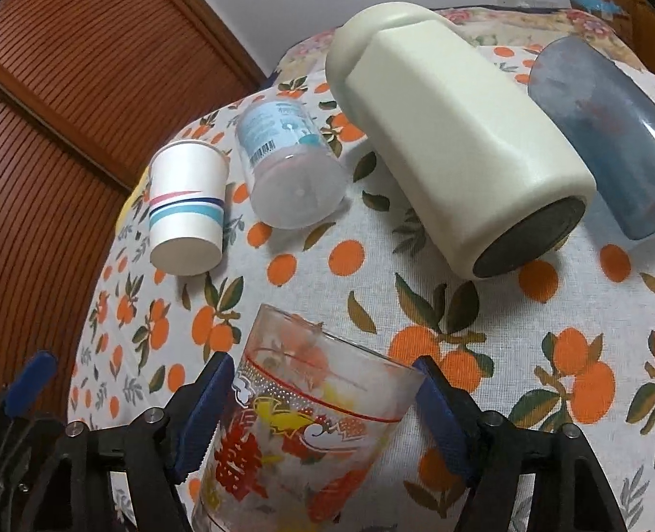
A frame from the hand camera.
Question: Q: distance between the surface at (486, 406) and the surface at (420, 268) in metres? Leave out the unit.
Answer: 0.073

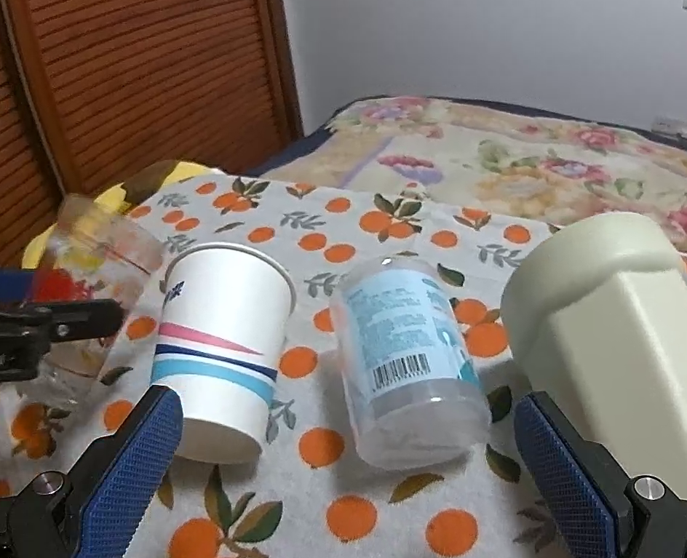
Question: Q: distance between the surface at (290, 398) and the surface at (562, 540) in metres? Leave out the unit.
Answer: 0.144

